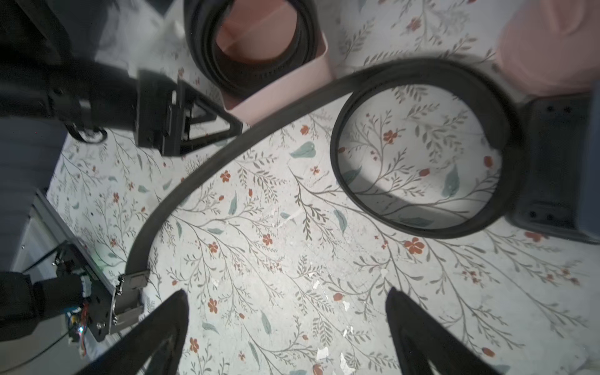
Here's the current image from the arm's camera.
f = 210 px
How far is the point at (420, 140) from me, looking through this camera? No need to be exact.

0.22 meters

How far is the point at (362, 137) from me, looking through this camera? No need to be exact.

0.24 meters

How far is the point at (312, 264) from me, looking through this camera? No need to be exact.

0.25 meters

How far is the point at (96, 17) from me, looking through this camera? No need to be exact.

0.46 meters

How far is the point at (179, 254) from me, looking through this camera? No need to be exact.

0.32 meters

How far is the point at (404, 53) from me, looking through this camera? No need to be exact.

0.23 meters

